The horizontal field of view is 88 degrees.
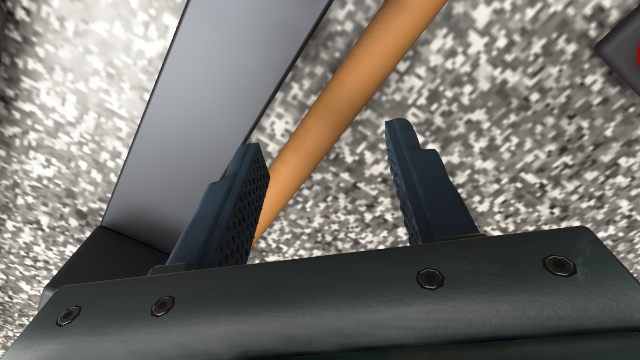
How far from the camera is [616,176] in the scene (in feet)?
0.729

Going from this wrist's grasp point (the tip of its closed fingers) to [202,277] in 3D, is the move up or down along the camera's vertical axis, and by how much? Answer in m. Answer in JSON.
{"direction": "down", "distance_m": 0.033}

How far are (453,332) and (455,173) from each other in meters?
0.192

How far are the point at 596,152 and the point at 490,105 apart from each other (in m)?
0.081

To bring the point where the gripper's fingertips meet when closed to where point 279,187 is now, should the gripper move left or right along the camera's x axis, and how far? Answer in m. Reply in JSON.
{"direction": "left", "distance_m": 0.027}

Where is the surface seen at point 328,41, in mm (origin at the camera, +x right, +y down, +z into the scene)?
(5, -75, 181)

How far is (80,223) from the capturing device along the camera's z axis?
0.264 metres

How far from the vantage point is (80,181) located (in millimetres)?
241

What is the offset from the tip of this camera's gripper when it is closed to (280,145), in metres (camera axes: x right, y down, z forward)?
(-0.028, -0.009, 0.066)

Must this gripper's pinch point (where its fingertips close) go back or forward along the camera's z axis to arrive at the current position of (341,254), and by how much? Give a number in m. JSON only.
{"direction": "back", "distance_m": 0.085}

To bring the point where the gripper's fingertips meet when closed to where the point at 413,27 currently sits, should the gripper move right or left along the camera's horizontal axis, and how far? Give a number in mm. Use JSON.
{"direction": "right", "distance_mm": 41}

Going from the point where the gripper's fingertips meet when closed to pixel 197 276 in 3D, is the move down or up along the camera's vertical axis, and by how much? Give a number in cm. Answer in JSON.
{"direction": "down", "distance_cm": 3.3}

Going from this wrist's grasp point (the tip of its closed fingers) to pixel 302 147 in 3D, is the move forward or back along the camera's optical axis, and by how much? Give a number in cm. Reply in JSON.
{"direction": "forward", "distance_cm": 4.1}

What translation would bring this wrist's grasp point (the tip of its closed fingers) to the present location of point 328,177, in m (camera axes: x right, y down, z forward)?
(0.004, 0.012, 0.079)

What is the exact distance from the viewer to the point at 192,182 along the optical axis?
223 millimetres

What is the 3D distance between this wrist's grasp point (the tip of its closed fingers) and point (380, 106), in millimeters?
67

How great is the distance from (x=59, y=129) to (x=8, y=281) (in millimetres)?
196

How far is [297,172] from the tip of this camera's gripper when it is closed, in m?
0.052

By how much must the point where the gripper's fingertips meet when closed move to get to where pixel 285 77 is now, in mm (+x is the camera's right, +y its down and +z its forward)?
(-21, -43, 30)

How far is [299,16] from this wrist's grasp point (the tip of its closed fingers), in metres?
0.069
